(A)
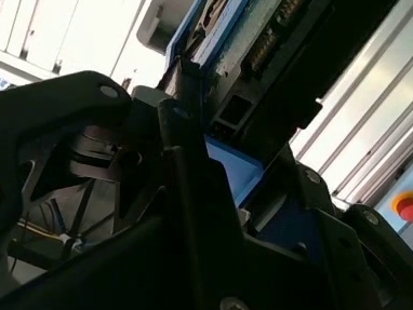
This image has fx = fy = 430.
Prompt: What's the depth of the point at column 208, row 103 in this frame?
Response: 5 inches

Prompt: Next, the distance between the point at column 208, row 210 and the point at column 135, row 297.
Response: 1 inch

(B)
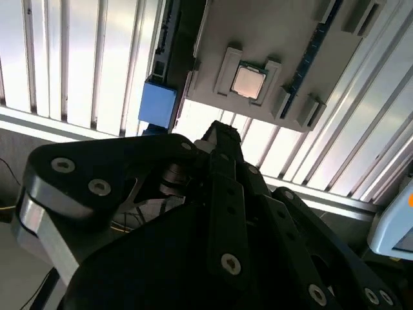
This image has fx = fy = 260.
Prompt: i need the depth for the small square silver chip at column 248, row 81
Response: 12 inches

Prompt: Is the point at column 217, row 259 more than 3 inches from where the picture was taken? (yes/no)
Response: No

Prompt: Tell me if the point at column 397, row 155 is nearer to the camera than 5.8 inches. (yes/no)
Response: No

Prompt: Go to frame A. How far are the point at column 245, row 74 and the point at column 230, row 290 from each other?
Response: 3 inches

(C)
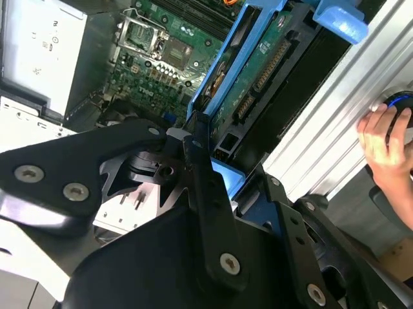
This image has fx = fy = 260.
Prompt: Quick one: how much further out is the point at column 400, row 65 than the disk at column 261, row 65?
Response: 13 inches

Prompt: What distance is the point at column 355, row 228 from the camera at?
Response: 75 inches

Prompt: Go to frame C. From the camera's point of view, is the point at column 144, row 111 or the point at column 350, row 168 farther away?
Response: The point at column 350, row 168

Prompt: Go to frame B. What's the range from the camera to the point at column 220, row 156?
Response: 5 inches

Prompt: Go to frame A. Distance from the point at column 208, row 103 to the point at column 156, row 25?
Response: 12 inches

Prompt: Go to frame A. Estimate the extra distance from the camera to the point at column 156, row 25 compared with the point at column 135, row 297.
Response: 14 inches

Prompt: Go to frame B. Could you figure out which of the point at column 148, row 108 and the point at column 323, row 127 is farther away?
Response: The point at column 323, row 127

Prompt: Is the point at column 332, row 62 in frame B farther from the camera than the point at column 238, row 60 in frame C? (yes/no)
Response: Yes

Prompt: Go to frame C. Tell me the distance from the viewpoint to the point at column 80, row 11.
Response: 10 inches

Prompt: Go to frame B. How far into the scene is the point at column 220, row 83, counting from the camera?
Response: 12 inches

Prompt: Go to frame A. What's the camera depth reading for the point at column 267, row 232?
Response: 5 inches

